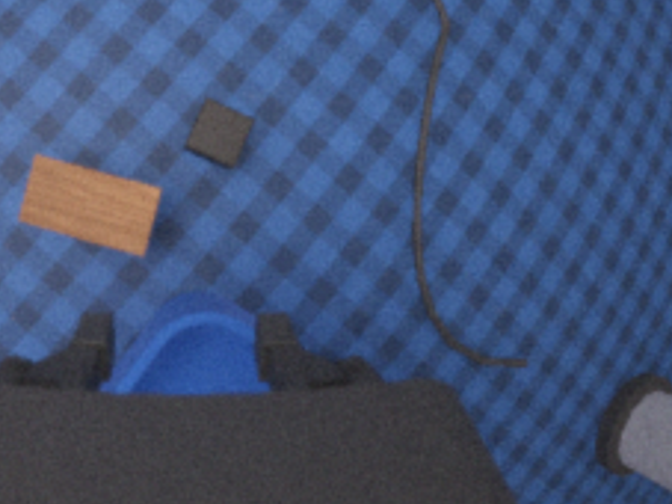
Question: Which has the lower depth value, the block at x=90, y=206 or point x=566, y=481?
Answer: the block at x=90, y=206

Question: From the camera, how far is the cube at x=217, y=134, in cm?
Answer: Maybe 27.1 centimeters.

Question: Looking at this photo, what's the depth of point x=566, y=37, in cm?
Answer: Around 37.3 centimeters.

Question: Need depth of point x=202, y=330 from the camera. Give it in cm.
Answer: Roughly 30.6 centimeters from the viewpoint.

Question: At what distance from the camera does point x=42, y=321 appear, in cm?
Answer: 28.0 centimeters.

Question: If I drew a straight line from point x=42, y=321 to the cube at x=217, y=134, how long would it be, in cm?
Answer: It's about 14.9 centimeters.

